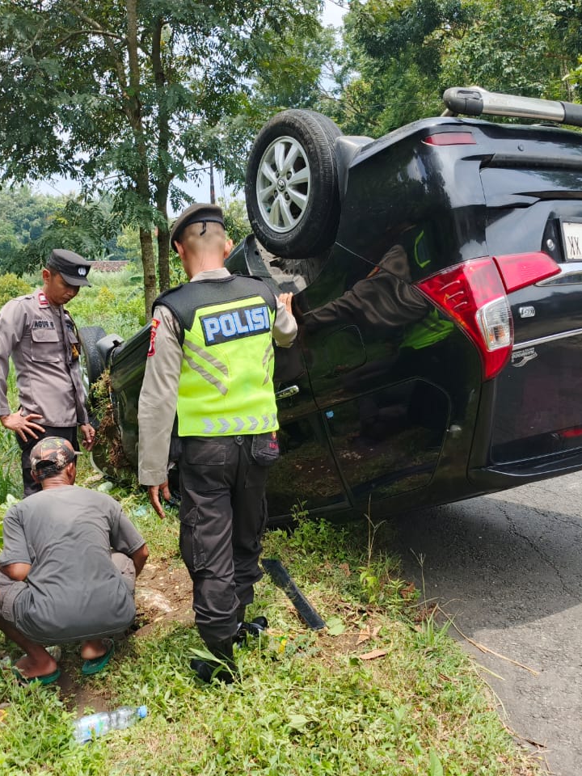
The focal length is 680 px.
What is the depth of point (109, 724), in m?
2.42
